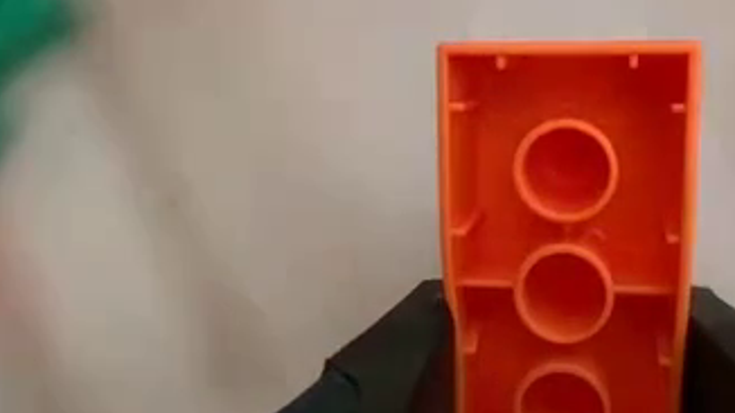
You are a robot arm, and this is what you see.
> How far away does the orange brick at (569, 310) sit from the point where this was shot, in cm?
Looks like 9.2 cm.
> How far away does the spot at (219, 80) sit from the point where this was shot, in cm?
Looks like 21.4 cm.
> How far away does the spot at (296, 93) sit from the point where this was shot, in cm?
Looks like 21.0 cm.
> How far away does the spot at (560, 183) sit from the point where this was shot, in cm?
Looks like 9.2 cm.
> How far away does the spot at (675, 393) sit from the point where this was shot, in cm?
Looks like 8.8 cm.
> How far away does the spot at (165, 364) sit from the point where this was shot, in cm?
Looks like 21.2 cm.
